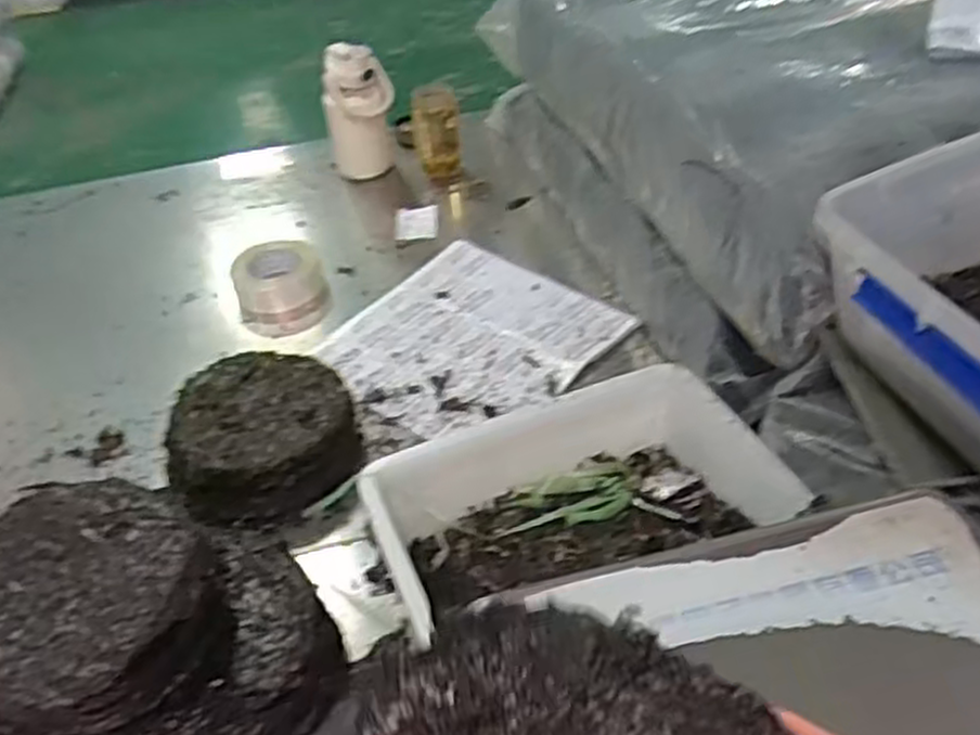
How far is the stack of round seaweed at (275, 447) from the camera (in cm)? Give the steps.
Edge pixels: (164, 441), (362, 441)
Real size ≈ 23.0 cm
Size in the image = 362 - 164 = 198 px
Focal length ≈ 870 px
Distance = focal length · real size / size in the image = 870 · 23.0 / 198 = 101.1 cm
